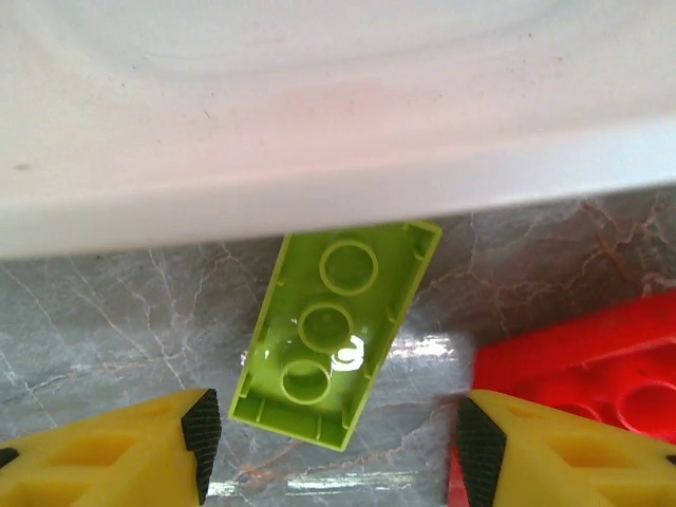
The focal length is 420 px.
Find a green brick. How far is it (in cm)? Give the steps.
Location: (343, 285)
Opposite edges: (264, 299), (392, 340)
Size in the image = √((392 - 264)² + (340 - 299)²) = 134 px
Physical size ≈ 3.1 cm
Distance = focal length · physical size / size in the image = 420 · 3.1 / 134 = 9.7 cm
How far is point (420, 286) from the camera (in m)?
0.107
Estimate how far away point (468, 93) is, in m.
0.092
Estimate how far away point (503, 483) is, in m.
0.071
